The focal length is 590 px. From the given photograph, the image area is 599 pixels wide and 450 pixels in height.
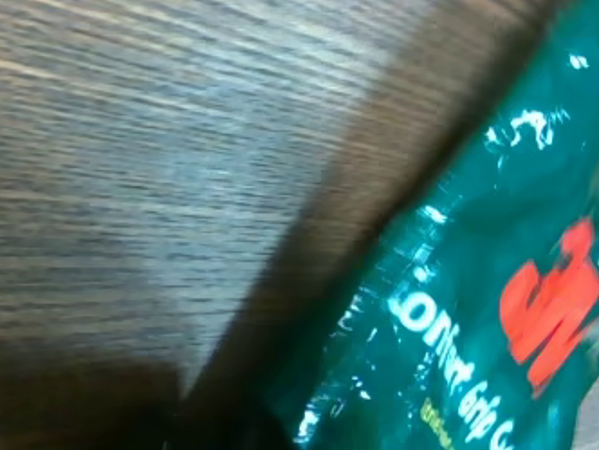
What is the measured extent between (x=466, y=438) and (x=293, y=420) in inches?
2.24

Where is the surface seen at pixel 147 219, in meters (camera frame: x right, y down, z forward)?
(-0.022, -0.001, 0.082)

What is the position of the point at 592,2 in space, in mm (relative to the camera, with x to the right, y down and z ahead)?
(66, -51, 144)

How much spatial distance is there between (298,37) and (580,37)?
3.18 inches

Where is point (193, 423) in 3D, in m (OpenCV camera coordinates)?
(-0.019, 0.035, 0.101)

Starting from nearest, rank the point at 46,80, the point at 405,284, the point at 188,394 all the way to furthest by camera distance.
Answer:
1. the point at 46,80
2. the point at 188,394
3. the point at 405,284

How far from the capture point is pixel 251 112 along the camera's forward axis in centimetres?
9.0

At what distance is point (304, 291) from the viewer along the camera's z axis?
0.364 feet

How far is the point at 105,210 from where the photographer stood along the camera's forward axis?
0.077 metres

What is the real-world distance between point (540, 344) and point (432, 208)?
0.062m

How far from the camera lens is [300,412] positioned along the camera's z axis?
0.350 ft

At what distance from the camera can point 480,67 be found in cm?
12.8

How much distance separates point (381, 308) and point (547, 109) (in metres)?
0.061

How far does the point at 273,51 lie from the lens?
89 millimetres

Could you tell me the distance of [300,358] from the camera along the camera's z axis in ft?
0.360

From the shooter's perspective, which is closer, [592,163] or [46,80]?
[46,80]

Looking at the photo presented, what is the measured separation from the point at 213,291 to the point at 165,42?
4.0 centimetres

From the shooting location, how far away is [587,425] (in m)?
0.259

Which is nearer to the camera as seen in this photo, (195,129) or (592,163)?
(195,129)

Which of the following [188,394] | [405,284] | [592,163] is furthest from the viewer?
[592,163]

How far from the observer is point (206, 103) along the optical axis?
8.4 cm

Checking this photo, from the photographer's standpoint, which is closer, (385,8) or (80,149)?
(80,149)
